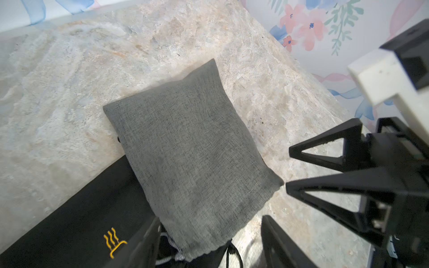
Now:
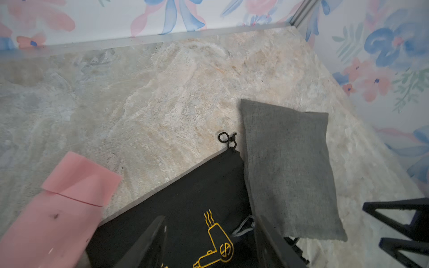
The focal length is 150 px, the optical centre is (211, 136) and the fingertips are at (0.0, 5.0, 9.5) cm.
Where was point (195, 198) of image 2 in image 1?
[88, 221]
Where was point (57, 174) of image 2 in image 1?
out of view
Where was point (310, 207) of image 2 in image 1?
[222, 196]
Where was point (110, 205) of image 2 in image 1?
out of view
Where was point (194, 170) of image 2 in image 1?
[81, 190]
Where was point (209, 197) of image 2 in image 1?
[109, 213]
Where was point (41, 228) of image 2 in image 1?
out of view
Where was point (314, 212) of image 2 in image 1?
[230, 194]
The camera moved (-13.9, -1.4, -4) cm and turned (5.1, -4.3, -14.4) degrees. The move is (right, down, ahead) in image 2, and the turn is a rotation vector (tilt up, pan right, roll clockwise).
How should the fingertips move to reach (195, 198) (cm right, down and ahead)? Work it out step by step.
In image 1: (88, 221)
Lens distortion: small
Corrected for the turn = (88, 221) rotated by (-5.1, 4.3, 14.4) degrees = (83, 201)
Parallax in x = 83 - 195 = -112 px
Pixels from centre = 83 - 211 = -128 px
Depth = (focal length × move right - pixels from centre × move ahead) / parallax = (150 × (-13.9) - (-128) × (-4)) / (-112) = (-2085 - 512) / (-112) = -2597 / (-112) = 23.2 cm
Right of the camera ≈ -2.4 cm
Down from the camera ≈ 9.0 cm
Offset = (right, down, depth) - fingertips = (-2.4, 9.0, 23.2) - (0.0, 5.0, 9.5) = (-2.4, 4.0, 13.7) cm
Between the fingers? no
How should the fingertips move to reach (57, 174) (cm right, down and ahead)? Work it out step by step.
In image 1: out of view, so can't triangulate
Depth ≈ 15.2 cm
Right of the camera ≈ -15.7 cm
Down from the camera ≈ 3.6 cm
Offset = (right, down, depth) - fingertips = (-15.7, 3.6, 15.2) - (0.0, 5.0, 9.5) = (-15.7, -1.4, 5.7) cm
Between the fingers? no
